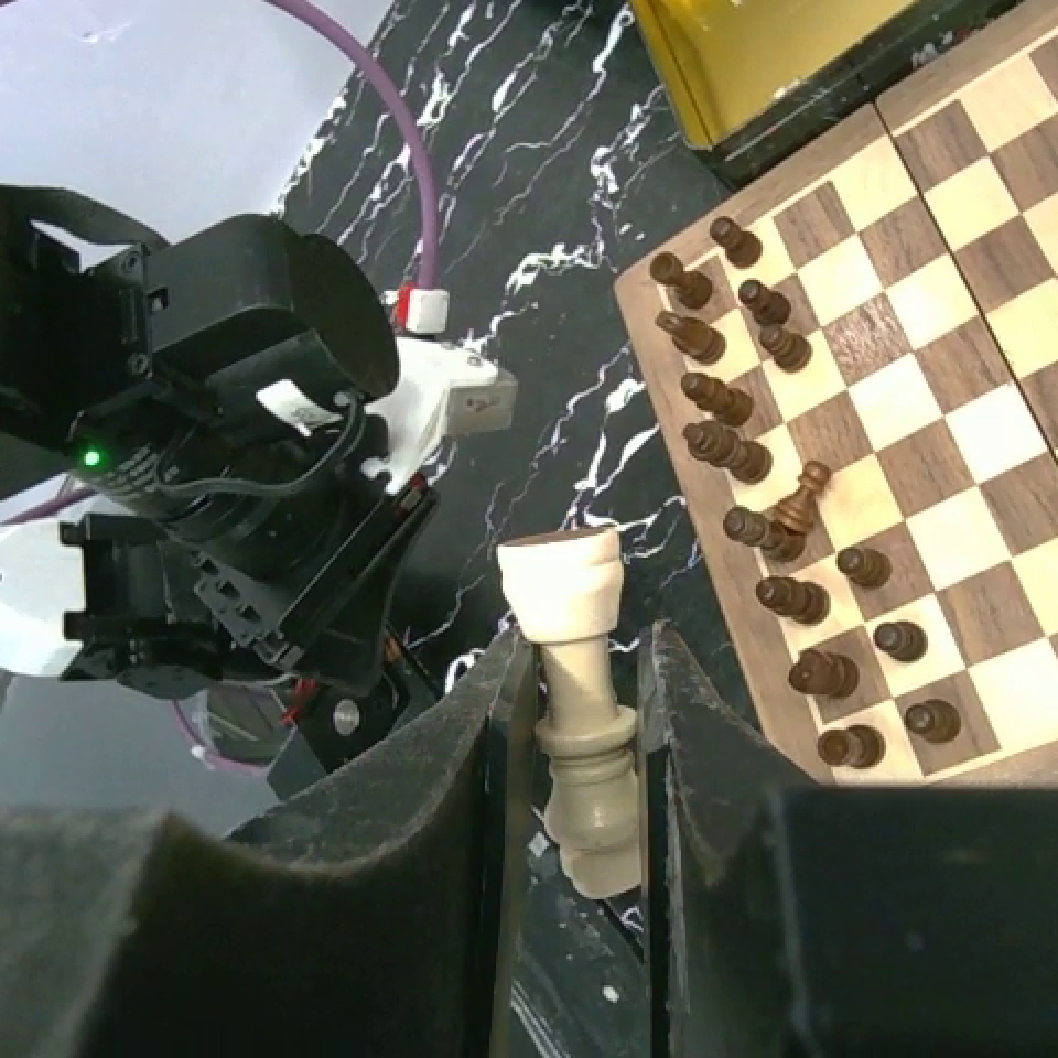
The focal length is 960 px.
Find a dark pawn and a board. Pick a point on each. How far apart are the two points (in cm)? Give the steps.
Dark pawn: at (794, 600), depth ≈ 35.9 cm
Board: at (904, 408), depth ≈ 37.7 cm
Offset in the image plane ≈ 8.8 cm
Depth offset = 37.7 − 35.9 = 1.8 cm
Total distance = √(offset in the image plane² + depth offset²) = √(8.8² + 1.8²) = 9.0 cm
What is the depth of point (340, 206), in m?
0.635
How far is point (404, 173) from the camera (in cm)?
60.6
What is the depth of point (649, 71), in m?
0.512
